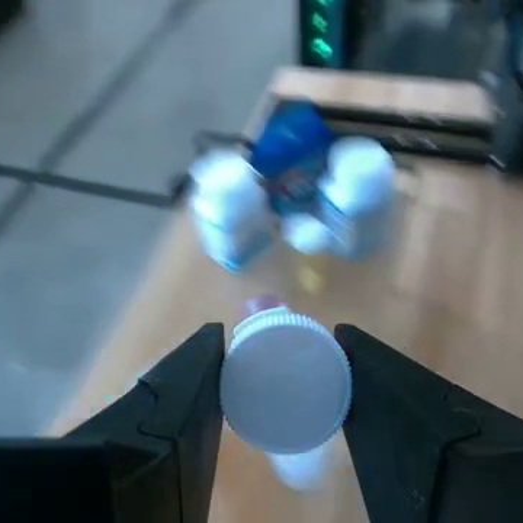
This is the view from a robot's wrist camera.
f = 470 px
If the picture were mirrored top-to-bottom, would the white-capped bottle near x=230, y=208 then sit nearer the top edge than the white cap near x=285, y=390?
no
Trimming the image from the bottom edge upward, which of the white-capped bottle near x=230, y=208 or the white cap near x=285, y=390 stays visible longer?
the white-capped bottle
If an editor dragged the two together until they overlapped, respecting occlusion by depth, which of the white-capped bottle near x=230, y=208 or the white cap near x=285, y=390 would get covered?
the white-capped bottle
